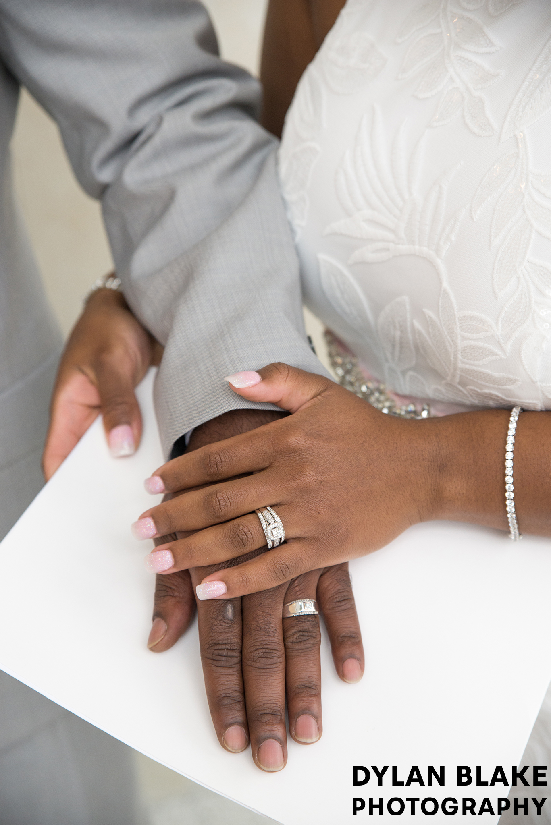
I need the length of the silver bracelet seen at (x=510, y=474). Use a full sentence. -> Measured along its longest side, the silver bracelet seen at (x=510, y=474) is about 6.2 centimetres.
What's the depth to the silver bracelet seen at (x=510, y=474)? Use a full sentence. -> The camera sees the silver bracelet seen at (x=510, y=474) at a depth of 38.0 centimetres.
